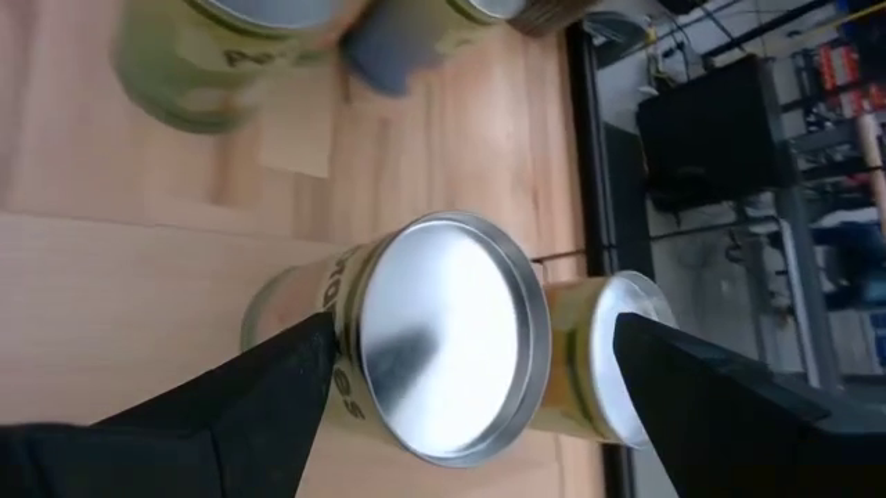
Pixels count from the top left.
**Align with the teal-based tomato can at 204,50: left or right? Answer in JSON.**
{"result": "left"}

**How far are you from the ninth can at 432,295? Measure from the fingertips. (in inches) Answer in JSON.**
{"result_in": 0.9}

**Need depth of the teal-based tomato can at 204,50 from the camera. (in inches) Answer in JSON.**
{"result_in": 6.3}

